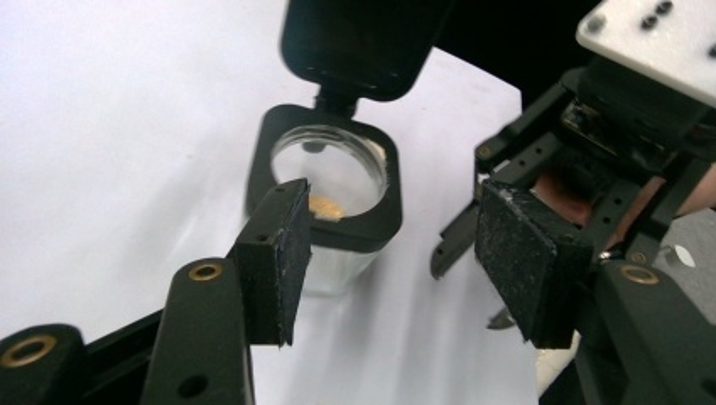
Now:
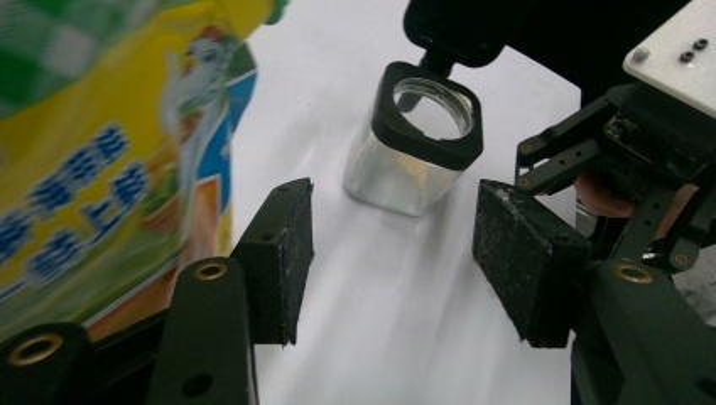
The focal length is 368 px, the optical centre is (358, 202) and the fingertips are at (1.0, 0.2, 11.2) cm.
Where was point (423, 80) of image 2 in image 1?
[318, 126]
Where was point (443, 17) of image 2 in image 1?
[333, 42]
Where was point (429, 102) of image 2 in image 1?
[335, 150]
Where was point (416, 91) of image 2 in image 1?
[314, 139]
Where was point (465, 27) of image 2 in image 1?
[365, 53]
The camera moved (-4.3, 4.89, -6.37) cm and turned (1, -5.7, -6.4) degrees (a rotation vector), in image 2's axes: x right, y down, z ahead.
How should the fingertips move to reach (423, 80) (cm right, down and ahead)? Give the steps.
In image 1: (318, 126)
Lens distortion: small
Without the rotation = (318, 126) rotated by (-1, 5.7, 6.4) degrees = (363, 131)
Disparity in x = 363 - 423 = -60 px
Pixels from centre = 363 - 358 = 5 px
Depth = (focal length · move right - pixels from centre · move ahead) / disparity = (368 · (-4.3) - 5 · (-6.37)) / (-60) = (-1582.4 - (-31.85)) / (-60) = -1550.55 / (-60) = 25.8 cm
Right of the camera = (x - centre x) · depth / focal length = (423 - 358) · 25.8 / 368 = 4.6 cm
Down from the camera = (y - centre y) · depth / focal length = (80 - 202) · 25.8 / 368 = -8.6 cm
Offset = (right, down, depth) - fingertips = (4.6, -8.6, 25.8) - (1.0, 0.2, 11.2) = (3.6, -8.8, 14.6) cm
Would closing now pinch that exact spot? no
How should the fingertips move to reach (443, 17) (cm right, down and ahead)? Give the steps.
In image 1: (333, 42)
Lens distortion: small
Without the rotation = (333, 42) rotated by (-1, 5.7, 6.4) degrees = (387, 50)
Disparity in x = 387 - 443 = -56 px
Pixels from centre = 387 - 358 = 29 px
Depth = (focal length · move right - pixels from centre · move ahead) / disparity = (368 · (-4.3) - 29 · (-6.37)) / (-56) = (-1582.4 - (-184.73)) / (-56) = -1397.67 / (-56) = 25.0 cm
Right of the camera = (x - centre x) · depth / focal length = (443 - 358) · 25.0 / 368 = 5.8 cm
Down from the camera = (y - centre y) · depth / focal length = (17 - 202) · 25.0 / 368 = -12.6 cm
Offset = (right, down, depth) - fingertips = (5.8, -12.6, 25.0) - (1.0, 0.2, 11.2) = (4.8, -12.8, 13.8) cm
Would closing now pinch that exact spot? no
